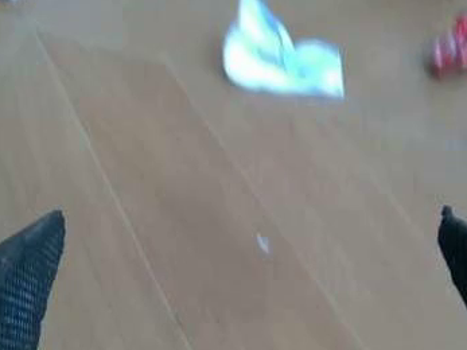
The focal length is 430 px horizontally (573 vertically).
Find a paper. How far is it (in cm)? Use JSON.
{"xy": [264, 61], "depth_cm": 57.6}
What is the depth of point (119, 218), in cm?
45.3
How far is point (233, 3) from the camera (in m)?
0.694
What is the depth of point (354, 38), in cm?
67.0
